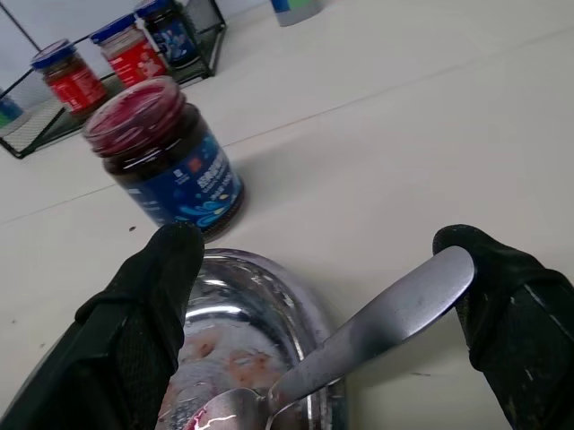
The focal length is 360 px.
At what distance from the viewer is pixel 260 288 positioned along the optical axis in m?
0.145

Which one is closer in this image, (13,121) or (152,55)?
(152,55)

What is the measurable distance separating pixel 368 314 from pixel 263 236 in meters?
0.115

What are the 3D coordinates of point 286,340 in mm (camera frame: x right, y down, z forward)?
(1, 45, 129)

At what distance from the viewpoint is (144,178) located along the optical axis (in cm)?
17.7

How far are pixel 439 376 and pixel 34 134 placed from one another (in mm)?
615

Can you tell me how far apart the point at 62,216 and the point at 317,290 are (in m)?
0.261

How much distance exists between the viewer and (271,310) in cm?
14.0

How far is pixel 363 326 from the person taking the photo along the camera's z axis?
0.084m

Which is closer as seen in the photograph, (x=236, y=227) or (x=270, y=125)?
(x=236, y=227)

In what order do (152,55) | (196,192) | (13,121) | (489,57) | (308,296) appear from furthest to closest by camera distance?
(13,121) > (152,55) > (489,57) > (196,192) > (308,296)

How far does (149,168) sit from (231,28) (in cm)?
42.6

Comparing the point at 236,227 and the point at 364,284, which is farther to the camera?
the point at 236,227

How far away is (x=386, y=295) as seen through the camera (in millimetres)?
83

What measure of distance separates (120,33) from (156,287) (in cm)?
42.2

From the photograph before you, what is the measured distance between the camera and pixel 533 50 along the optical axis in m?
0.218

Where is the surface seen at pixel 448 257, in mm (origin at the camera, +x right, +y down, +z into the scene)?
(37, 9, 80)

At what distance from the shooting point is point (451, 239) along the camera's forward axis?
9.2cm

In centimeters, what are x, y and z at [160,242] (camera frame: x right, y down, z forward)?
(-3.0, 0.6, 8.5)

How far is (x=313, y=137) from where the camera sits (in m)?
0.243

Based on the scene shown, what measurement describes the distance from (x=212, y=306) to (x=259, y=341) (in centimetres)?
3.4

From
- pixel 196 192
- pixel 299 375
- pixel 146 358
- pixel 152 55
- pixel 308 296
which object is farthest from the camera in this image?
pixel 152 55

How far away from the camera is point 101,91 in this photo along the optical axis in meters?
0.470
